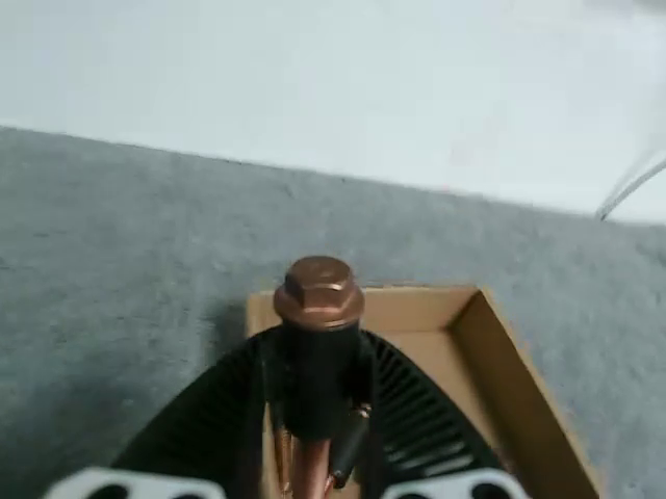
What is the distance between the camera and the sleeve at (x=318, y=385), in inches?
approx. 4.5in

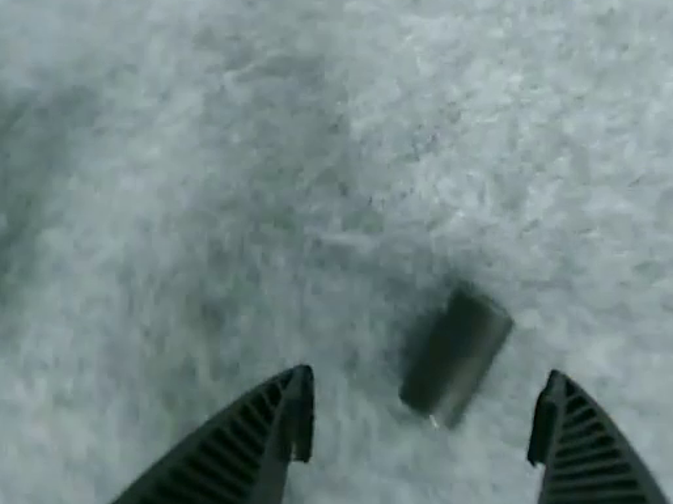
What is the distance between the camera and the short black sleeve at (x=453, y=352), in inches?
approx. 6.0in

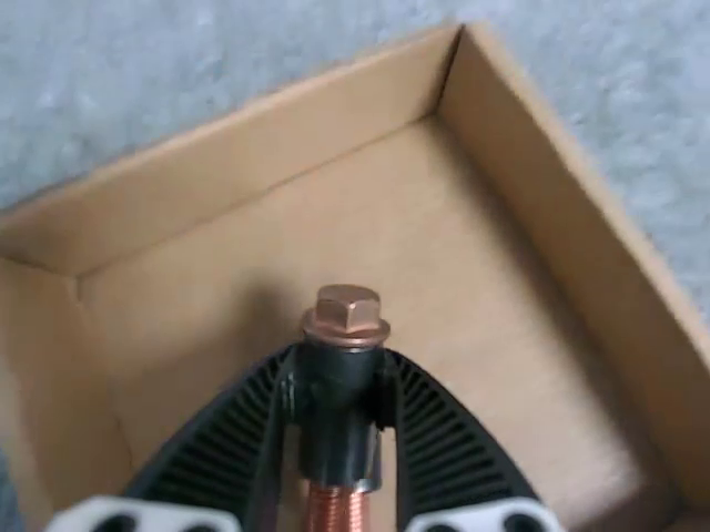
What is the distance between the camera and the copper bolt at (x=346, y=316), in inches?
approx. 4.5in

